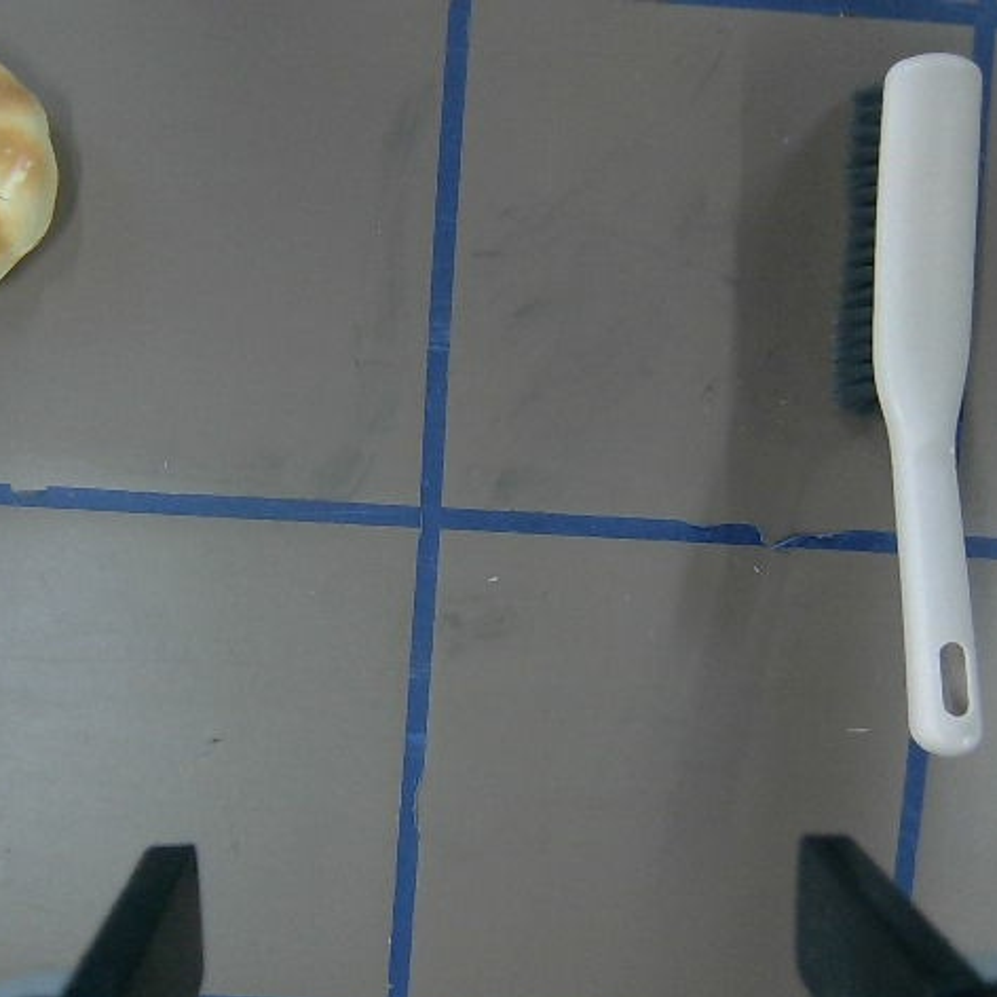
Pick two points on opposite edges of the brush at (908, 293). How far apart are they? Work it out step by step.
Physical span ≈ 25.1 cm
Edges: (908, 60), (908, 695)
Apparent span = 695 − 60 = 635 px
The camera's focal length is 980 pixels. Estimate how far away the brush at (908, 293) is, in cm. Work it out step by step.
Depth = focal length × physical span ÷ apparent span = 980 × 25.1 ÷ 635 = 38.7 cm
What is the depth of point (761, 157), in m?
0.437
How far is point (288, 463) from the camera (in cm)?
44.6
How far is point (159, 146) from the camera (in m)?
0.433
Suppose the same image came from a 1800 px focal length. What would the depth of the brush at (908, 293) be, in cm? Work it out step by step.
Depth = focal length × physical span ÷ apparent span = 1800 × 25.1 ÷ 635 = 71.1 cm
